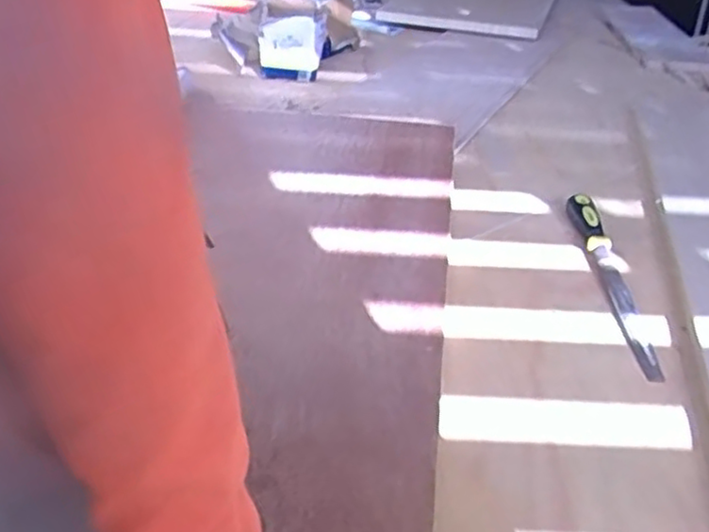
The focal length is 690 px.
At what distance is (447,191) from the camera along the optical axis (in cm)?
80.2

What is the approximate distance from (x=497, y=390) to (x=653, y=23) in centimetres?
136.8

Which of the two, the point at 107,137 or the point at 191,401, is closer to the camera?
the point at 107,137

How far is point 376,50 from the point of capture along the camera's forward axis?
1380 mm

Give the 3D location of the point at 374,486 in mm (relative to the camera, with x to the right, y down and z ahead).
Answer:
(14, 146, 459)

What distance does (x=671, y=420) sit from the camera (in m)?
0.546

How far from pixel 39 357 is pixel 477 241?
0.553 meters

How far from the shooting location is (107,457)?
282 millimetres

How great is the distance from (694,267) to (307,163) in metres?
0.459

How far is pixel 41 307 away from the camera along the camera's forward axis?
24.4 cm

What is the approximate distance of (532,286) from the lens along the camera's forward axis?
699 mm

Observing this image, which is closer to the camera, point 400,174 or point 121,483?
point 121,483

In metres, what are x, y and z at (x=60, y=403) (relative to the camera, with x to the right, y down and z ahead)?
(-0.111, 0.052, 0.270)

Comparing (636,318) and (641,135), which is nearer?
(636,318)

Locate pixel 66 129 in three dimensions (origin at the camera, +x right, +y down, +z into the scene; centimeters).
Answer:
(-9.1, -4.3, 22.6)

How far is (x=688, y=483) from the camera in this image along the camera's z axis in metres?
0.489

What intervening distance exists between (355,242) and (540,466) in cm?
30.5

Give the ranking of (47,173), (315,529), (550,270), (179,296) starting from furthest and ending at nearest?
(550,270) > (315,529) > (179,296) > (47,173)

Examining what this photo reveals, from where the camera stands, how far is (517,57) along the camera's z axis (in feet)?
4.478

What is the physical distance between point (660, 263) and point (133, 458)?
0.611 metres

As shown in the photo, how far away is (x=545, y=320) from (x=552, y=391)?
9.5 centimetres

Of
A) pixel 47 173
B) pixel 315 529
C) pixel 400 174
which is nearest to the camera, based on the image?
pixel 47 173

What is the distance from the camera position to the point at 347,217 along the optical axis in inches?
29.55
